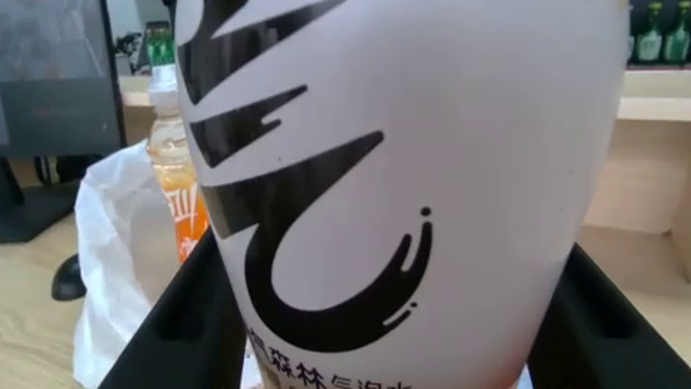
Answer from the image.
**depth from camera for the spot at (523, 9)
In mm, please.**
Approx. 53 mm

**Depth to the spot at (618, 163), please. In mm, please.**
Approx. 516 mm

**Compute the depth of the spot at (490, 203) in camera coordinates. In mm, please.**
Approx. 62 mm

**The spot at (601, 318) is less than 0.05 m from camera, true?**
No

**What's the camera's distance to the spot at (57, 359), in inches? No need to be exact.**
Approx. 16 in

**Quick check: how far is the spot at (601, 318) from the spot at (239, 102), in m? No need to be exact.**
Approx. 0.07 m

